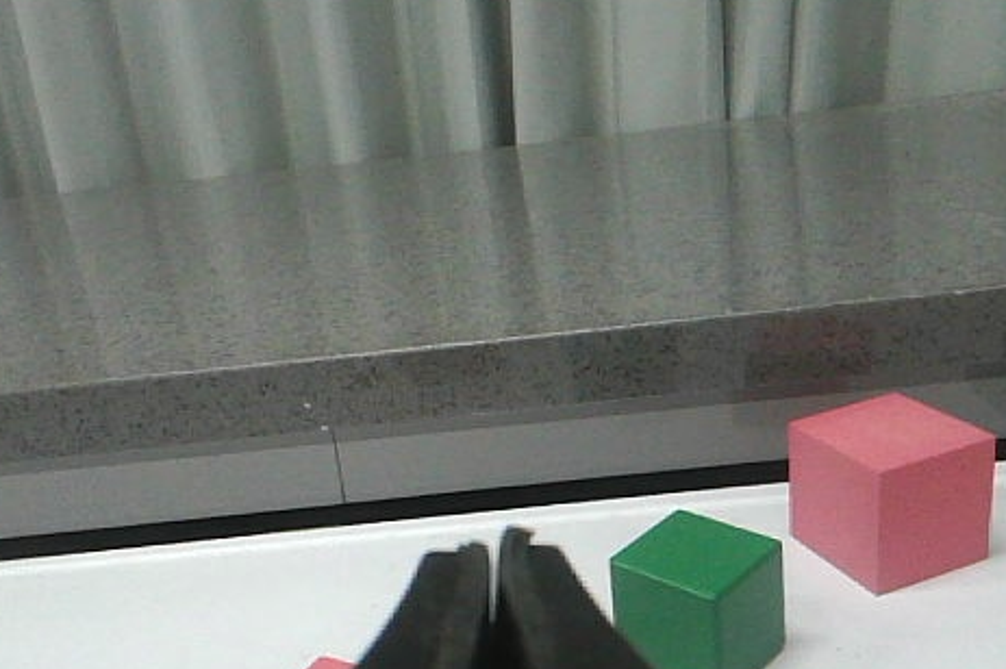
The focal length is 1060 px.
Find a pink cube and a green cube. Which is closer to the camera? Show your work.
Pink cube: pixel (894, 489), depth ≈ 44.0 cm
Green cube: pixel (702, 600), depth ≈ 38.9 cm
Comparison: 38.9 < 44.0
Closer: green cube
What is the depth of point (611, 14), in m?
1.120
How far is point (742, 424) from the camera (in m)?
0.551
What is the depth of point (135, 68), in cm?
115.7
